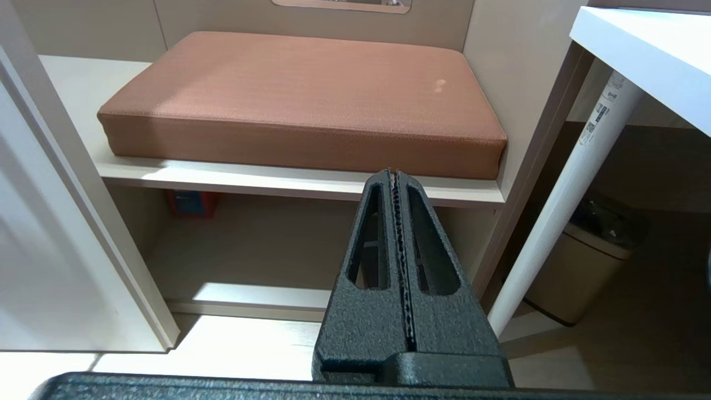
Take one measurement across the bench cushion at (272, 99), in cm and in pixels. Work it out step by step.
True span ≈ 67.0 cm
Endpoints: (118, 90), (494, 114)
Apparent span = sqrt((494 - 118)^2 + (114 - 90)^2) = 377 px
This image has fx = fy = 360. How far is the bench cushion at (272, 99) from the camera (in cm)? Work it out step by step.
Depth = focal length * true span / apparent span = 360 * 67.0 / 377 = 64.0 cm
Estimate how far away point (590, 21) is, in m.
0.389
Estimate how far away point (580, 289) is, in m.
0.831
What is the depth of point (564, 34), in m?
0.446
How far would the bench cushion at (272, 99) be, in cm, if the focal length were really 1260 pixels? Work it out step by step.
Depth = focal length * true span / apparent span = 1260 * 67.0 / 377 = 223.9 cm
